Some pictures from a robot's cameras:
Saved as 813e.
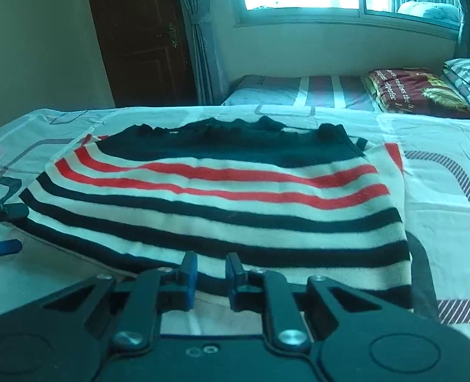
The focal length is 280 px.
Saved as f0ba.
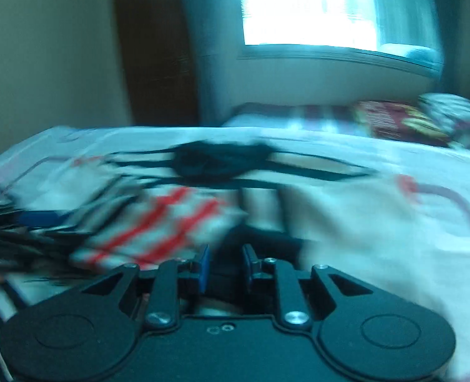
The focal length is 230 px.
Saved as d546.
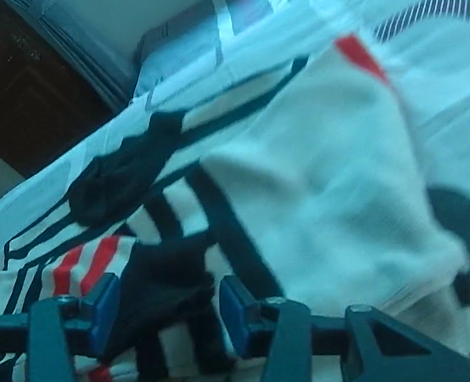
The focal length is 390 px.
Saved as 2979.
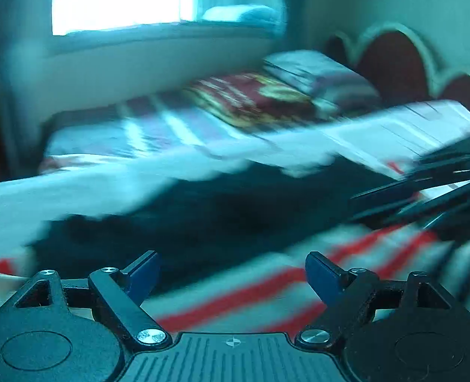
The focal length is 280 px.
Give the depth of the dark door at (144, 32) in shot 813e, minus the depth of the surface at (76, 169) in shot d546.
131.6 cm
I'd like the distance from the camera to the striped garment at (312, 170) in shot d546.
approx. 23.2 cm
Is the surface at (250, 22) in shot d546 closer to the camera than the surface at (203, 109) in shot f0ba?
yes
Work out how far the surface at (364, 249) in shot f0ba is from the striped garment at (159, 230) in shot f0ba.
approx. 17.8 cm
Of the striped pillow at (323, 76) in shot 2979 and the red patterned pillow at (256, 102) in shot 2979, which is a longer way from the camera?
the striped pillow
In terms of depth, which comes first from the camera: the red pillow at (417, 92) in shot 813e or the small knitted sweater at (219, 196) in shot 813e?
the small knitted sweater
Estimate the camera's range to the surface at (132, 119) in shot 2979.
approx. 131.8 cm
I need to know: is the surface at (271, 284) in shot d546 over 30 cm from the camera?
no
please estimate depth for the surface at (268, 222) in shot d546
approx. 22.8 cm
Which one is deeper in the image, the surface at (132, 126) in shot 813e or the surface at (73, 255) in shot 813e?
the surface at (132, 126) in shot 813e
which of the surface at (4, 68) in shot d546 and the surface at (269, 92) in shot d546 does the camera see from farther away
the surface at (4, 68) in shot d546
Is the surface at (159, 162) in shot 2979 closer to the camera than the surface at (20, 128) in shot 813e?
yes
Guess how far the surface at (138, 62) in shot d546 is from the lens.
approx. 173.2 cm
